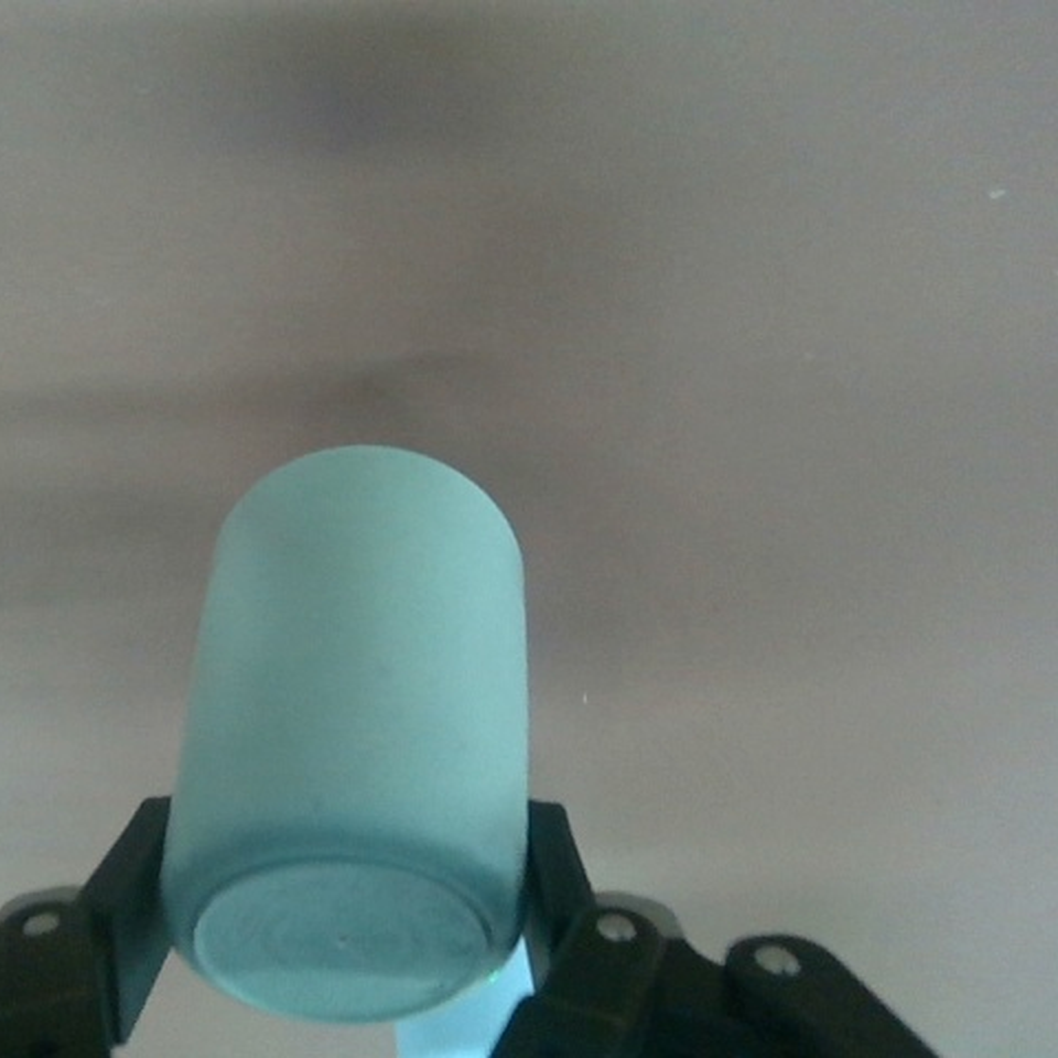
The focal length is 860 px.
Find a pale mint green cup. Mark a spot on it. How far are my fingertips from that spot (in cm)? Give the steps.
Where the fingertips would meet: pixel (359, 843), depth ≈ 16.4 cm
Pale mint green cup: pixel (349, 836), depth ≈ 11.5 cm
Ahead = object depth - fingertip depth = 11.5 - 16.4 = -4.9 cm
Right of the fingertips ≈ 0.2 cm
Down from the fingertips ≈ -1.9 cm
Straight-line distance = √(ahead² + right² + down²) = √((-4.9)² + 0.2² + (-1.9)²) = 5.3 cm
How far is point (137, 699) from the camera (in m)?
0.326
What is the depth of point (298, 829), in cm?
11.6
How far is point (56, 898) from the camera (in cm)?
11.9
